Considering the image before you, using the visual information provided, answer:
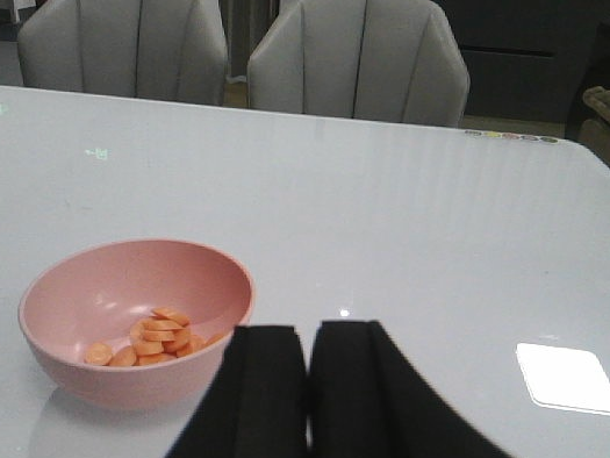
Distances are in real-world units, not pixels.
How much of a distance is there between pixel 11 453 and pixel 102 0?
122.9 cm

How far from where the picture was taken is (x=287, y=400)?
87mm

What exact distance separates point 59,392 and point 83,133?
49.1 centimetres

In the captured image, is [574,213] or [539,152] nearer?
[574,213]

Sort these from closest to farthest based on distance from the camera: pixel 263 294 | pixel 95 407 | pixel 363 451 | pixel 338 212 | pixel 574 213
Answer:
pixel 363 451, pixel 95 407, pixel 263 294, pixel 338 212, pixel 574 213

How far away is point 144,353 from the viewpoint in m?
0.353

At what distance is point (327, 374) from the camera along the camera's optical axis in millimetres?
93

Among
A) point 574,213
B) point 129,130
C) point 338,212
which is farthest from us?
point 129,130

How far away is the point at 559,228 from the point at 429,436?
58.9 cm

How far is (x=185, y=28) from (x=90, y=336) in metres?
1.063

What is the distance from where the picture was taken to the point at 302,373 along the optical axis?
0.096 metres

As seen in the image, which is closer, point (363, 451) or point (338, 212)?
point (363, 451)

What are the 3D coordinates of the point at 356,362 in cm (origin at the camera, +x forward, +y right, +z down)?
(9.7, 0.9, 2.2)

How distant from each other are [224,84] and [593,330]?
0.989 metres

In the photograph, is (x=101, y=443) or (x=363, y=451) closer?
(x=363, y=451)

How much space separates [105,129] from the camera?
0.781 meters

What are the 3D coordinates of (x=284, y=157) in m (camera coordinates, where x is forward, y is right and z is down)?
(0.738, -0.027, -0.093)

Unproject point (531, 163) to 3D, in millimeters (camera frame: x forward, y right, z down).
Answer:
(786, 308, -90)

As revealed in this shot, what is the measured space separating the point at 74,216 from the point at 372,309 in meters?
0.300

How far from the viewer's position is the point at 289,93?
1270 millimetres

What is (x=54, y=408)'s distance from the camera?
13.38 inches

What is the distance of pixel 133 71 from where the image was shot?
4.485 feet

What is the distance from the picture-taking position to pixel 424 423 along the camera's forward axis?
3.20 inches
